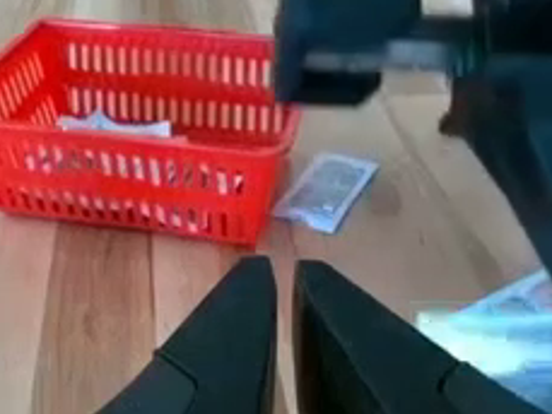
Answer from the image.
Looking through the camera, the spot at pixel <138, 162> is about 31.6 centimeters away.
The z-distance from the camera to the spot at pixel <179, 164> is 31.2 centimeters.
The spot at pixel <437, 302> is at a depth of 32.2 centimeters.
Measured from the camera, the spot at pixel <456, 49> is 24.5 centimeters away.
As the crow flies, the spot at pixel <181, 249> to the spot at pixel <456, 49> is 15.5 centimeters.
The estimated depth of the spot at pixel <181, 249> from the camera is 34.5 centimeters.
The z-distance from the camera to the spot at pixel <302, 193> is 38.1 centimeters.
Along the camera's viewing axis, the spot at pixel <370, 210> is 37.3 centimeters out.
